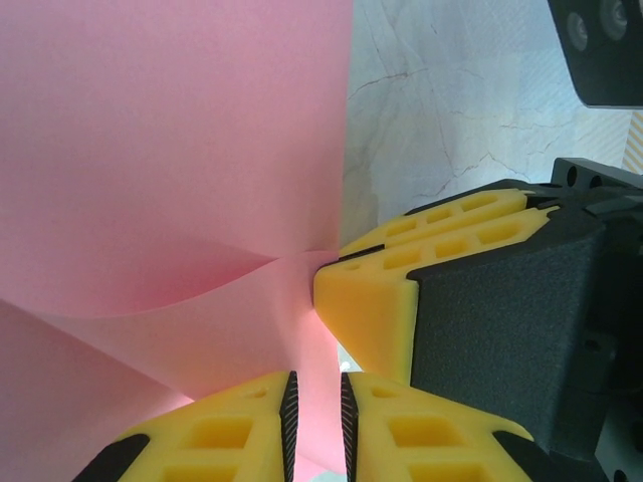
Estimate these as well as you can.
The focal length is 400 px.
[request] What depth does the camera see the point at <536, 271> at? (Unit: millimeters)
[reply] 79 millimeters
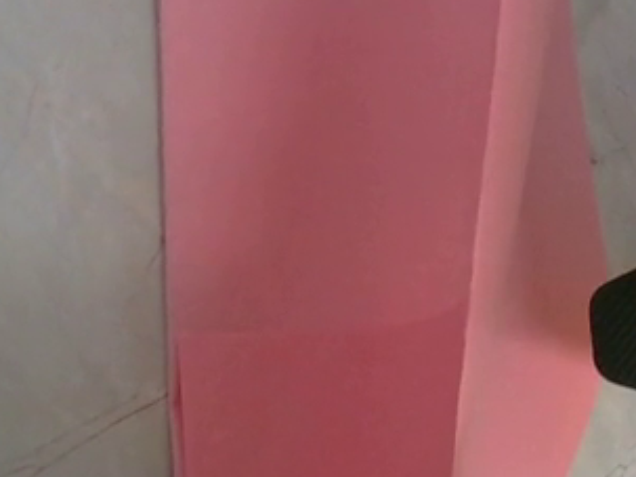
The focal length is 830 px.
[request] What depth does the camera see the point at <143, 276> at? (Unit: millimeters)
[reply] 105 millimeters
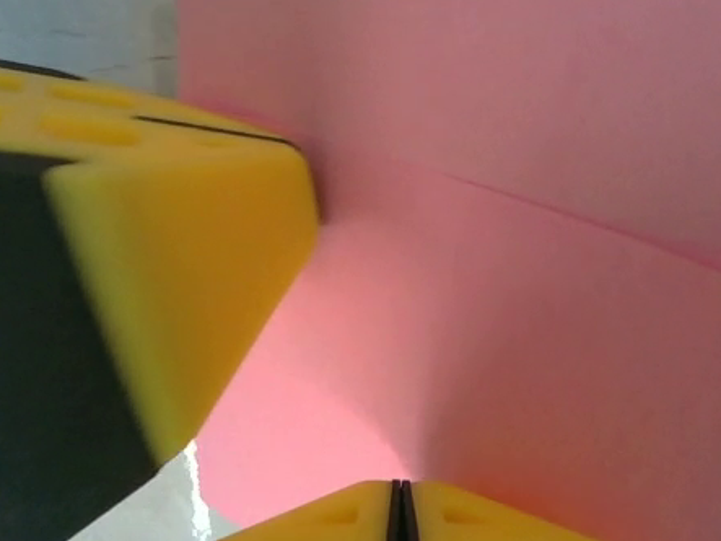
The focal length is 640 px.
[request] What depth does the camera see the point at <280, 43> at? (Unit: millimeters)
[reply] 89 millimeters
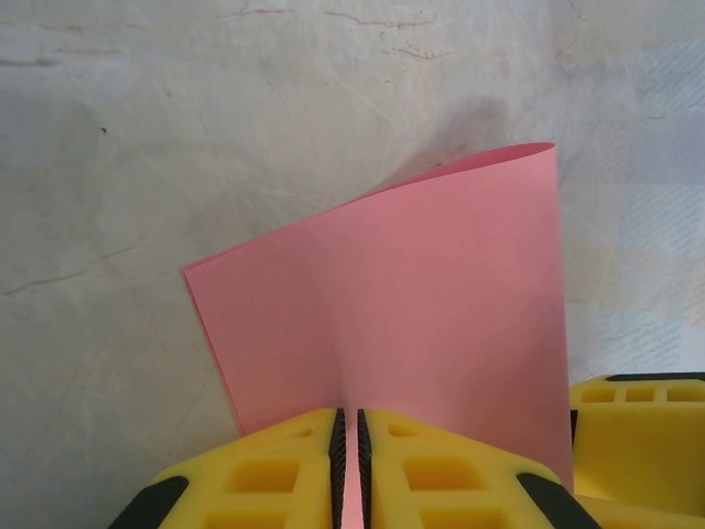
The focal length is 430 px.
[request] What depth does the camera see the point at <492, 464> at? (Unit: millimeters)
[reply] 65 millimeters
